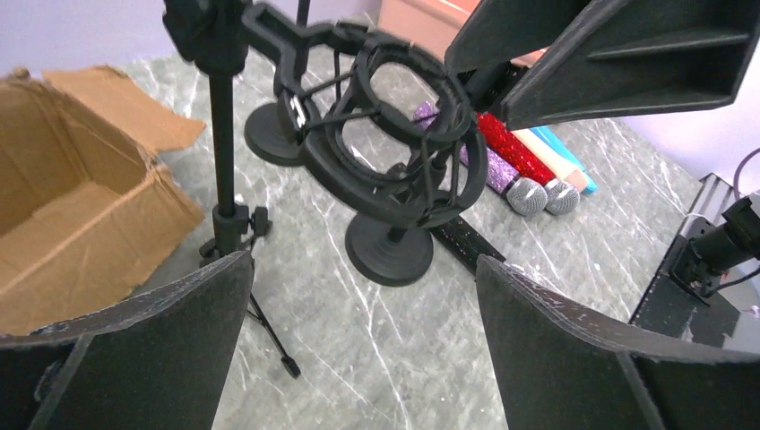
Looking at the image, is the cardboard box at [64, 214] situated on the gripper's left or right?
Left
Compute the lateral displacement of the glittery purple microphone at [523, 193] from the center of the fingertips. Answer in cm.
Right by 20.7 centimeters
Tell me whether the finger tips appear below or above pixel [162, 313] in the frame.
Above
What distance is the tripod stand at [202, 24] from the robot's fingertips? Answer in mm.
105 millimeters
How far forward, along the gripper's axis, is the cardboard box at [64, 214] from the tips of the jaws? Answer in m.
0.161 meters
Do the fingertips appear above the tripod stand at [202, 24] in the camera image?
No
